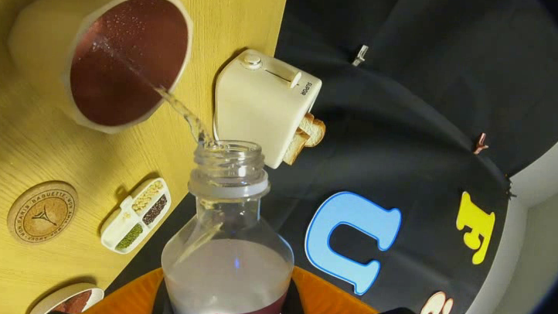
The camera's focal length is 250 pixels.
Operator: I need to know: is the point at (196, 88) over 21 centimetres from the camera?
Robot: yes
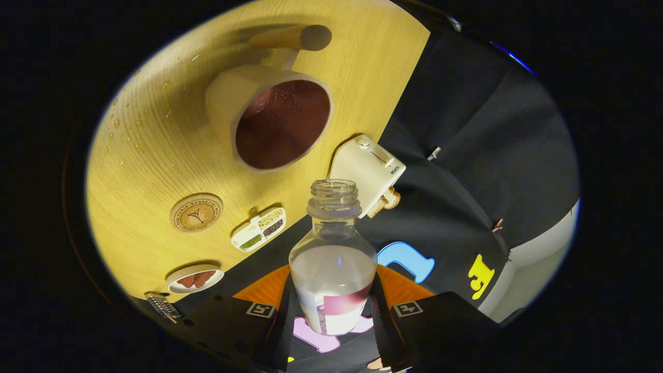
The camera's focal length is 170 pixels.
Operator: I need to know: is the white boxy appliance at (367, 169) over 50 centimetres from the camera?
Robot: no
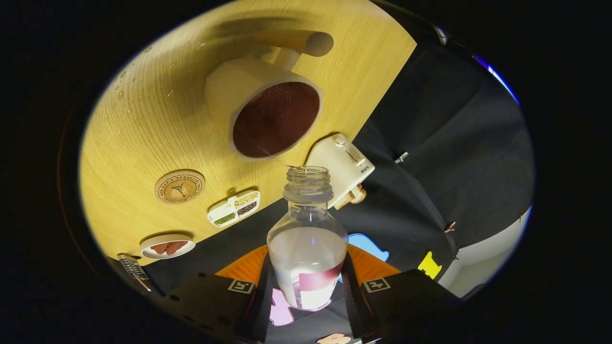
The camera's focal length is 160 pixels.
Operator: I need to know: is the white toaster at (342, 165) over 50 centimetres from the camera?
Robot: no
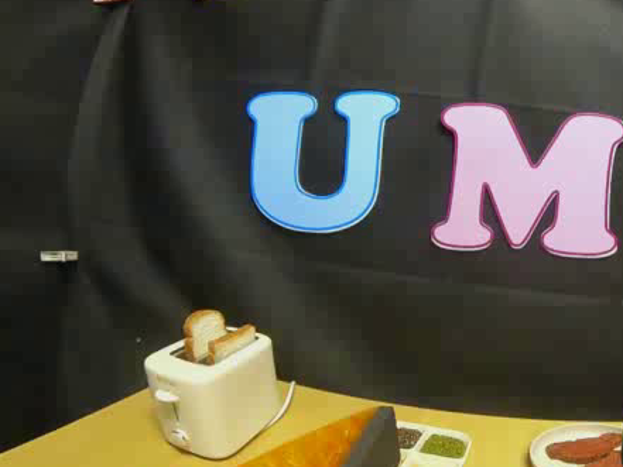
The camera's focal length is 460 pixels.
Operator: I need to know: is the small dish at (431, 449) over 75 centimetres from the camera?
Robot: no
